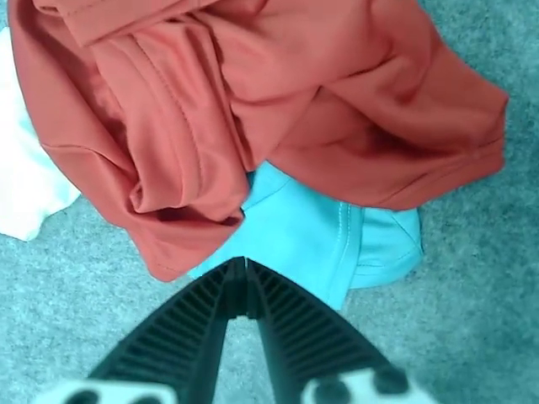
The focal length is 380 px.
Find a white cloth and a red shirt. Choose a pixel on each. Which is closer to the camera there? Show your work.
White cloth: pixel (21, 181), depth: about 23.4 cm
Red shirt: pixel (253, 101), depth: about 16.1 cm
Compare the depths: 16.1 < 23.4
Closer to the camera: red shirt
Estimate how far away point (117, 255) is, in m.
0.26
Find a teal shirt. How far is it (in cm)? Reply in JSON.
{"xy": [311, 236], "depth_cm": 21.2}
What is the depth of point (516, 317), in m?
0.25
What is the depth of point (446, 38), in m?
0.22
